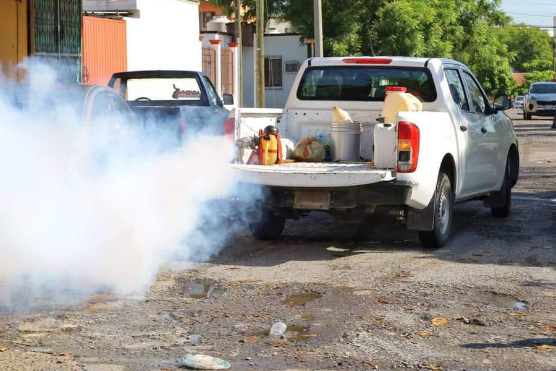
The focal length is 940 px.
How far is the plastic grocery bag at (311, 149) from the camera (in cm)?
970.3
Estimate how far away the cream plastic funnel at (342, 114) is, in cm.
968.8
